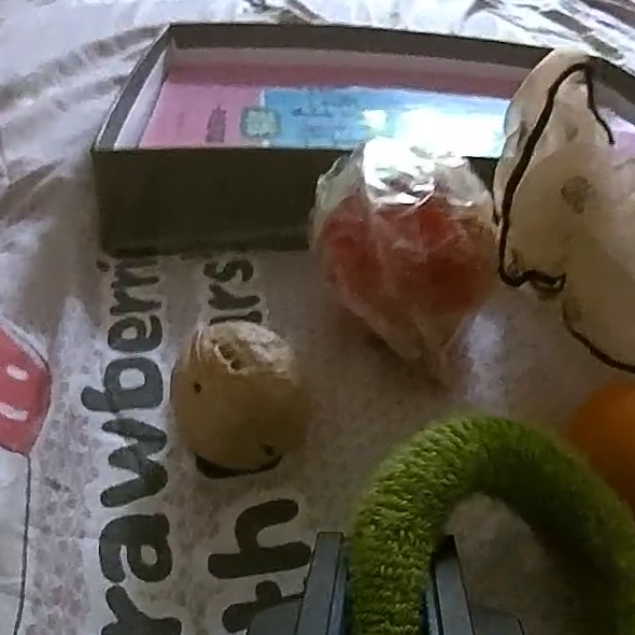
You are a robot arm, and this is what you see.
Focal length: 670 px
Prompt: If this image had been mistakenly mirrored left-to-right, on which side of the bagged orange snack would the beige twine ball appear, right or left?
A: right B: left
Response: A

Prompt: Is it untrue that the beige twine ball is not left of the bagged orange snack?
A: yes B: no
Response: A

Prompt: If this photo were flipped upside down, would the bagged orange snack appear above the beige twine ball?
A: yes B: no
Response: B

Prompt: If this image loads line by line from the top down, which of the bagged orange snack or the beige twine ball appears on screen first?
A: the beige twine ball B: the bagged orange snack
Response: B

